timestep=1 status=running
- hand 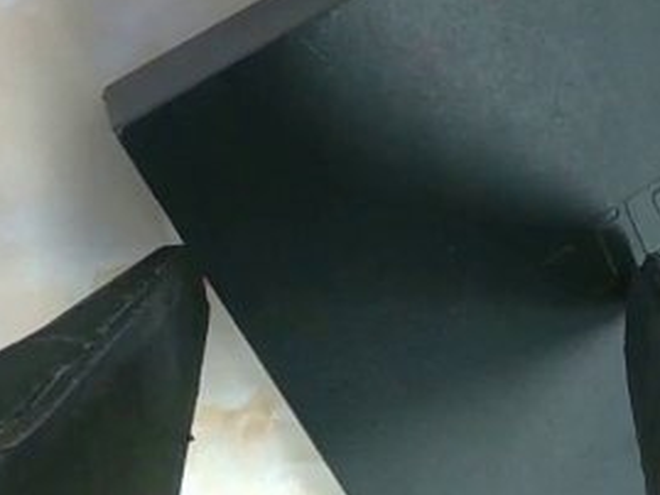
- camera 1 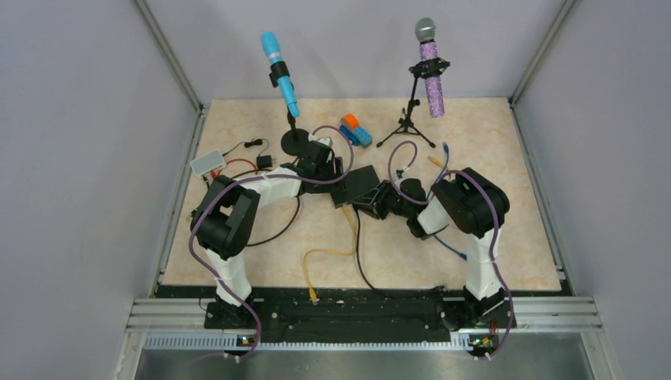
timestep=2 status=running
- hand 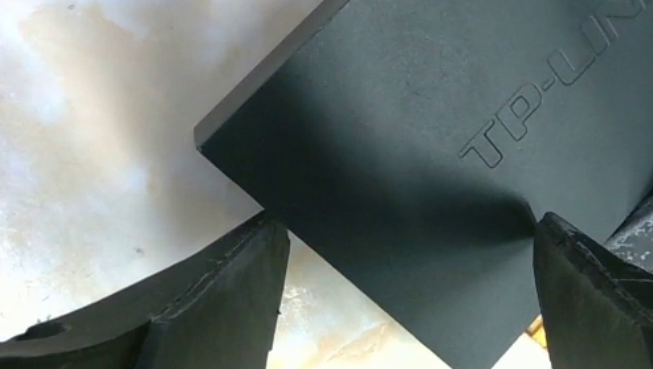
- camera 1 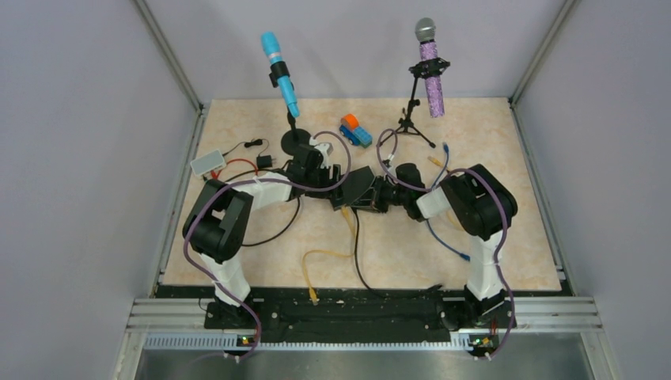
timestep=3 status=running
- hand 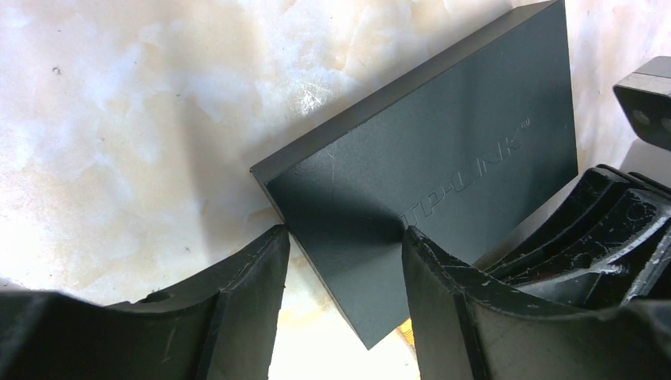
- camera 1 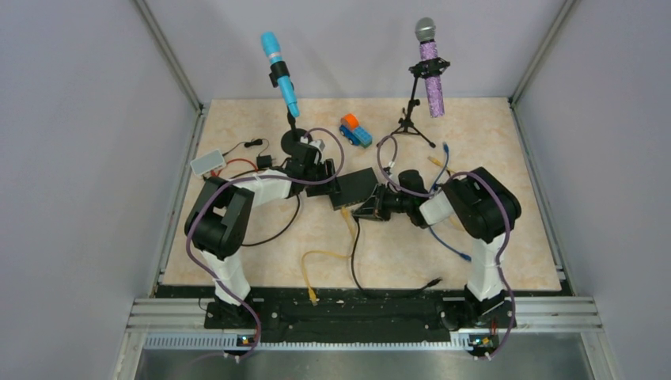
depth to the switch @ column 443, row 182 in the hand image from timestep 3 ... 152 millimetres
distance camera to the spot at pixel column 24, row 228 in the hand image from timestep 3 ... 111 millimetres
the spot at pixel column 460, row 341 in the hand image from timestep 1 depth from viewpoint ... 146 millimetres
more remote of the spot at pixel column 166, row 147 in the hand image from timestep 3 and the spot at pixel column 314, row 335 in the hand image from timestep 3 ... the spot at pixel column 314, row 335 in the hand image from timestep 3
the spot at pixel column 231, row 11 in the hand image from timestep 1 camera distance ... 148 millimetres
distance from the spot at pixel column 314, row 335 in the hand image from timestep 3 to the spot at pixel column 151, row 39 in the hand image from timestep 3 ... 150 millimetres
